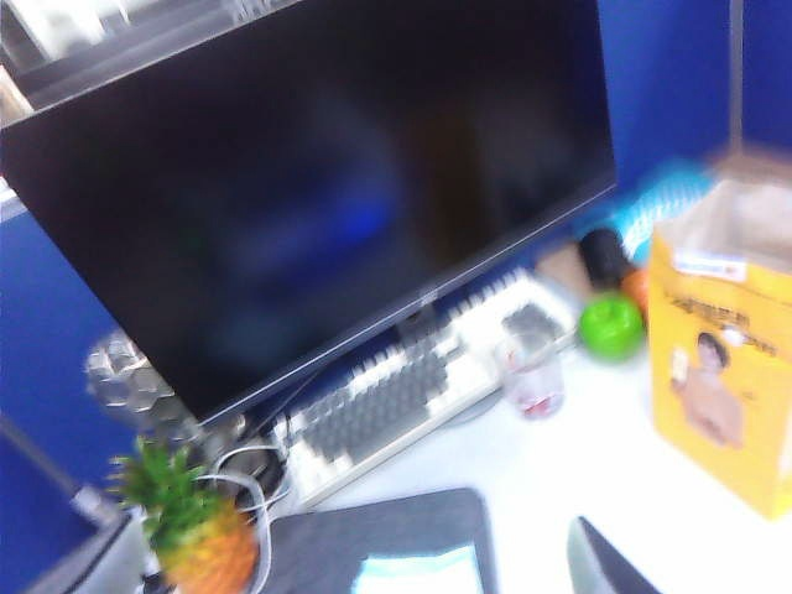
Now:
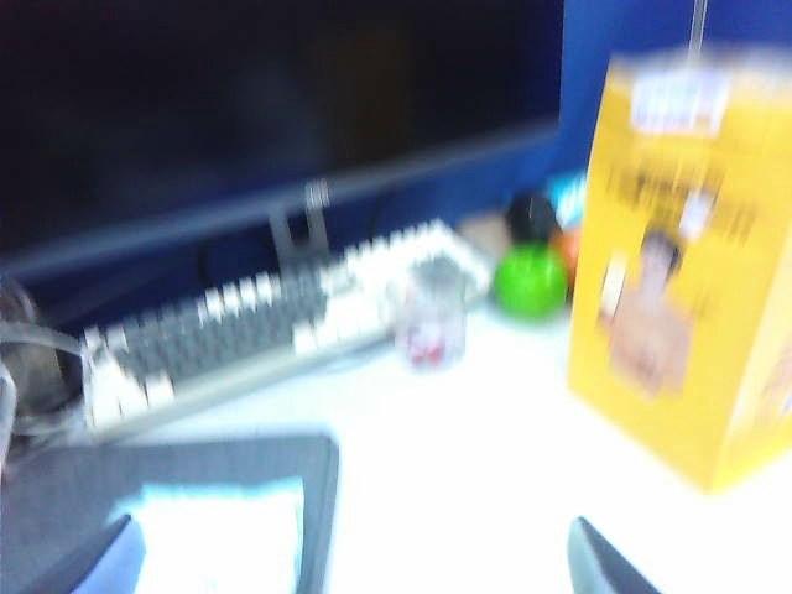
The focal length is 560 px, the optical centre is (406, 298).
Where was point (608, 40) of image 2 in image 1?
[648, 74]
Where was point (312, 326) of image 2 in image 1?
[438, 388]
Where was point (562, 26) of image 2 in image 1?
[606, 107]
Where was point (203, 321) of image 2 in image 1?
[356, 395]
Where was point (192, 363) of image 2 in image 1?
[357, 434]
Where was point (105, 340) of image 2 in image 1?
[292, 422]
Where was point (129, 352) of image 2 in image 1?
[311, 430]
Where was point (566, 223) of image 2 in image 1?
[633, 256]
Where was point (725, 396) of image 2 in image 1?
[775, 450]
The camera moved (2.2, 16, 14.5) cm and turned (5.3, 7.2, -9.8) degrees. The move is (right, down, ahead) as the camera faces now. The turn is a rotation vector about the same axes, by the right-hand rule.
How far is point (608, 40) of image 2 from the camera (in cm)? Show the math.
Same point in image 1: (648, 74)
Lens distortion: small
Corrected for the turn = (648, 74) rotated by (-5.3, -7.2, 9.8) degrees = (590, 176)
Shift in y = 176 − 40 = 136 px
Pixels from centre = 176 − 298 = -122 px
Depth = (focal length × move down − pixels from centre × move ahead) / shift = (560 × 16 − (-122) × 14.5) / 136 = (8960 − (-1769)) / 136 = 10729 / 136 = 78.9 cm
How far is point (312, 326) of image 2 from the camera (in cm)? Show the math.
Same point in image 1: (438, 388)
Lens distortion: small
Corrected for the turn = (438, 388) rotated by (-5.3, -7.2, 9.8) degrees = (347, 440)
Shift in y = 440 − 326 = 114 px
Pixels from centre = 440 − 298 = 142 px
Depth = (focal length × move down − pixels from centre × move ahead) / shift = (560 × 16 − 142 × 14.5) / 114 = (8960 − 2059) / 114 = 6901 / 114 = 60.5 cm
